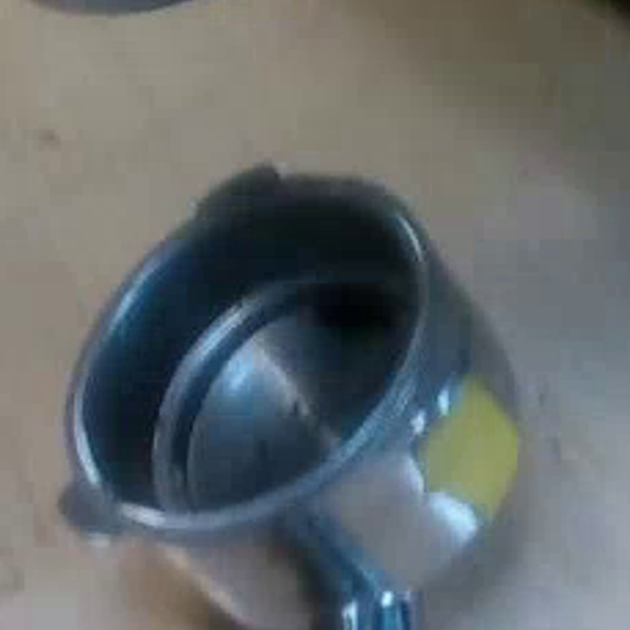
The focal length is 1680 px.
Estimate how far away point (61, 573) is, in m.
0.26
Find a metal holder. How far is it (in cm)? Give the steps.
Pixel: (290, 405)
Endpoints: (71, 445), (486, 528)
Size in the image = √((486 - 71)² + (528 - 445)²) = 423 px
True size ≈ 5.8 cm
Depth = focal length × true size / size in the image = 1680 × 5.8 / 423 = 23.0 cm
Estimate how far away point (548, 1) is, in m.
0.33
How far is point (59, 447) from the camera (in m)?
0.27
